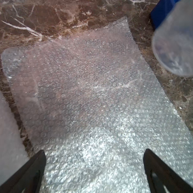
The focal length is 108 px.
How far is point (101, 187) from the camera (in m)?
0.186
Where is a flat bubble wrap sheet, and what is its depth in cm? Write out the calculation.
Position in the image: (92, 100)
Endpoints: (32, 146), (167, 96)
Apparent span = √((167 - 32)² + (146 - 96)²) = 144 px
True span ≈ 30.9 cm
Depth = focal length · true span / apparent span = 108 · 30.9 / 144 = 23.2 cm
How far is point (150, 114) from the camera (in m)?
0.249
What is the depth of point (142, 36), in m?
0.313
